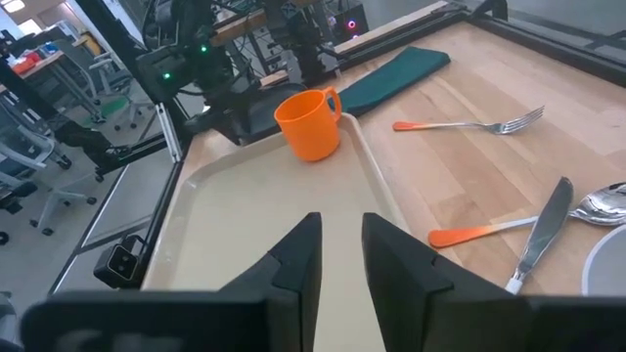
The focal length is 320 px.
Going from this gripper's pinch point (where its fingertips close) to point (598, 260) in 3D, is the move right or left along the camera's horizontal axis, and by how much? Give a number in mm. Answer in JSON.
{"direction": "right", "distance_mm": 181}

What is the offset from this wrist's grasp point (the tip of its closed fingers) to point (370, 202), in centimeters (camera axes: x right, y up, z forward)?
(6.7, -2.0, 30.9)

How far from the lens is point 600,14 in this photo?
2034mm

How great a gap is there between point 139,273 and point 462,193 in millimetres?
480

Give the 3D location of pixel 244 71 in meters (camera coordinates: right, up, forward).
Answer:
(-0.125, 0.188, 0.581)

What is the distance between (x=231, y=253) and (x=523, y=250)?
352 millimetres

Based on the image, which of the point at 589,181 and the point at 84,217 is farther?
the point at 84,217

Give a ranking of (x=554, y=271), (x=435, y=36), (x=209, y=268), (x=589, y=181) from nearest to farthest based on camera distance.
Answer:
(x=554, y=271)
(x=589, y=181)
(x=209, y=268)
(x=435, y=36)

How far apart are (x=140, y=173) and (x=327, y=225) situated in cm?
316.4

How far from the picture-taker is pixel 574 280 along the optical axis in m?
0.268

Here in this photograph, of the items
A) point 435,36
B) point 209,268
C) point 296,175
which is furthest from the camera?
point 435,36

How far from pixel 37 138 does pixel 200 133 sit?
9.894ft

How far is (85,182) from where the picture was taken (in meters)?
3.395

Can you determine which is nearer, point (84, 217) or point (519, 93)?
point (519, 93)

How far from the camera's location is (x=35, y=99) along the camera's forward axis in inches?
27.86

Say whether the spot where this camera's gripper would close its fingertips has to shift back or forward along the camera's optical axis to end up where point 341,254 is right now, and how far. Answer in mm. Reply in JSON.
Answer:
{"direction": "forward", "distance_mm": 267}

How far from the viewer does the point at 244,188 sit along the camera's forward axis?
1.836 ft

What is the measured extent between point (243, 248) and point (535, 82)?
500 millimetres

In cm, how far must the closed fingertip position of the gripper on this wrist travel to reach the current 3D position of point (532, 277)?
26.5

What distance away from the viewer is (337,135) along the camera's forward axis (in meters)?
0.529

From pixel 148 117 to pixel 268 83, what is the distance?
11.940ft

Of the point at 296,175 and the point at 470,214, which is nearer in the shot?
the point at 470,214

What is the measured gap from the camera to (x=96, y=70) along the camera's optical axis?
395.7cm

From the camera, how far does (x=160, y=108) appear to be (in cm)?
76.1

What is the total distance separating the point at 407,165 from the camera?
44.8cm

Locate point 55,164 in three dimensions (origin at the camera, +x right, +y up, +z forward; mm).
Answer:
(-3072, 107, 3745)

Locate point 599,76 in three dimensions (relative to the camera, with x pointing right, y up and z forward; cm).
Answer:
(39.6, 13.4, 43.1)
